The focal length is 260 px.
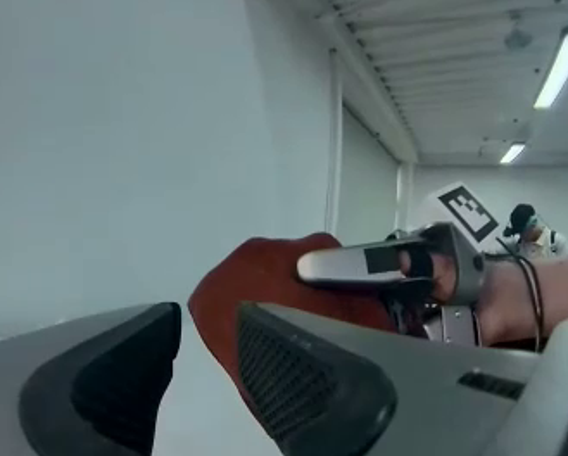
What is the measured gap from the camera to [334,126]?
5.940 feet

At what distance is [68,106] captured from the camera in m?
0.458

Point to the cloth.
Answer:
[247,282]

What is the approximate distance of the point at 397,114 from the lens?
3294 mm

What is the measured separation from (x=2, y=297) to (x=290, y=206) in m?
1.279

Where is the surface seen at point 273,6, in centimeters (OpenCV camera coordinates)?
(2.6, -117.7, 112.3)

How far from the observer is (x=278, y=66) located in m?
1.205

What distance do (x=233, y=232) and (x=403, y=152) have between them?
4.366m

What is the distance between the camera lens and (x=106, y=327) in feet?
0.217

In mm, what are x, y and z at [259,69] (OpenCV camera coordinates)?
(-76, -728, 1080)

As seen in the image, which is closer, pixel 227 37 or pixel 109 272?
pixel 109 272

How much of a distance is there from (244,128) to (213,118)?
178 millimetres

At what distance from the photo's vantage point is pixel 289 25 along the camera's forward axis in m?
1.263

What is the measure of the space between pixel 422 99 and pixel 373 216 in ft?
5.156

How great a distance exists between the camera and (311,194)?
1617 mm

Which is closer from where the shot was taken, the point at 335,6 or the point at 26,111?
the point at 26,111

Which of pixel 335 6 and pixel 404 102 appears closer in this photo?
pixel 335 6

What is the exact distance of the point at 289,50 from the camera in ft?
4.194
